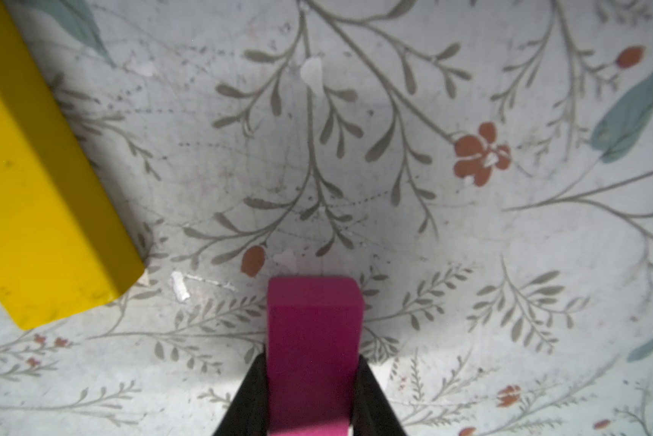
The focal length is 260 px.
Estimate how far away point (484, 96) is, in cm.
7.7
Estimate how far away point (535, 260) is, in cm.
9.5
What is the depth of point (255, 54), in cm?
6.8
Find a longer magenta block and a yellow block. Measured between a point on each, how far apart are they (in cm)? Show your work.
Longer magenta block: pixel (315, 307), depth ≈ 7.4 cm
Yellow block: pixel (47, 247), depth ≈ 6.4 cm
Difference in the image plane ≈ 7.0 cm
Depth difference = 7.4 - 6.4 = 1.0 cm
Distance = √(difference in the image plane² + depth difference²) = √(7.0² + 1.0²) = 7.1 cm
